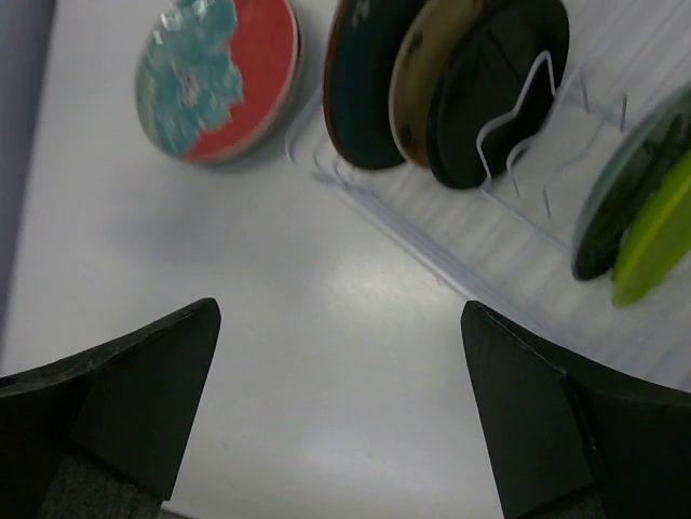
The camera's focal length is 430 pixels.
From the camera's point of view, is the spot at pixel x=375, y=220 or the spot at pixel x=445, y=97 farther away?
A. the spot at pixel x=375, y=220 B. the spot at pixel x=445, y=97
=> A.
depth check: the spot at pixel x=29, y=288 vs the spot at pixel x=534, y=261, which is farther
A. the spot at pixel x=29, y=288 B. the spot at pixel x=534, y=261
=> A.
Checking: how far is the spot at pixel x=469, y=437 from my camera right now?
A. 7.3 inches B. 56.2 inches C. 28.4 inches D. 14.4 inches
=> D.
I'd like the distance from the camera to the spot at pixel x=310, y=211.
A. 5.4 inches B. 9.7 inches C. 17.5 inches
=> C.
